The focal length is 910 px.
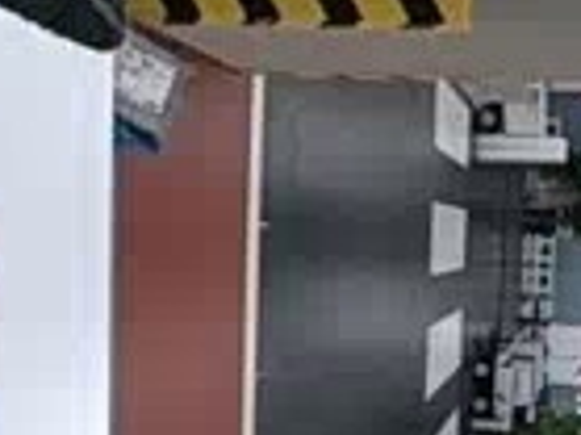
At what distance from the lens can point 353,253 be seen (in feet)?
14.898

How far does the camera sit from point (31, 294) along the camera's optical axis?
18.21 inches

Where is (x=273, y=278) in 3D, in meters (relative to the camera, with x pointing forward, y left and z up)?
(3.457, 0.046, -0.229)

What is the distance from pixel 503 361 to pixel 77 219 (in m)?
9.376

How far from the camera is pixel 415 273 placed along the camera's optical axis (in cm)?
606.2

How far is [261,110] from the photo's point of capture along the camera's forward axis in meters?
3.218

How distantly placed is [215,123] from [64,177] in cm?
239.7

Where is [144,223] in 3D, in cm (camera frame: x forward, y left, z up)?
(249.4, 36.1, -2.1)

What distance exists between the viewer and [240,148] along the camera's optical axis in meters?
3.069

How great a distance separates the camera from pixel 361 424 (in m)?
4.754

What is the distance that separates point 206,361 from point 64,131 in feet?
8.166

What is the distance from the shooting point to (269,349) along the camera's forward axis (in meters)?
3.457

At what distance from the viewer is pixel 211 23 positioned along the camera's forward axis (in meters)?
2.243

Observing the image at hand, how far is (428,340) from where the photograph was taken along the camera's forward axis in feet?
21.663

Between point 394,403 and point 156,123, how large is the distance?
12.504ft

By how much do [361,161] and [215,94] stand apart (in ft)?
6.036

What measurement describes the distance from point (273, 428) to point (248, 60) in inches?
58.78

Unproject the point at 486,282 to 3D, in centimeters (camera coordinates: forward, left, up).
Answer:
(1022.4, -226.3, -74.2)
